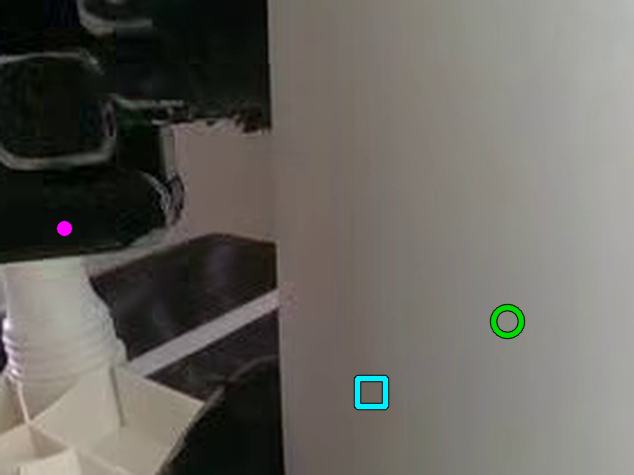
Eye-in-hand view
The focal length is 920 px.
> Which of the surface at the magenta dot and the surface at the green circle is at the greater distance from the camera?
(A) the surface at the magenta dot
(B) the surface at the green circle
A
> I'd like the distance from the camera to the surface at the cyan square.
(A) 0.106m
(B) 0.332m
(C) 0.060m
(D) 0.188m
C
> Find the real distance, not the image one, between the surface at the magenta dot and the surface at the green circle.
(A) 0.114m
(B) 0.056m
B
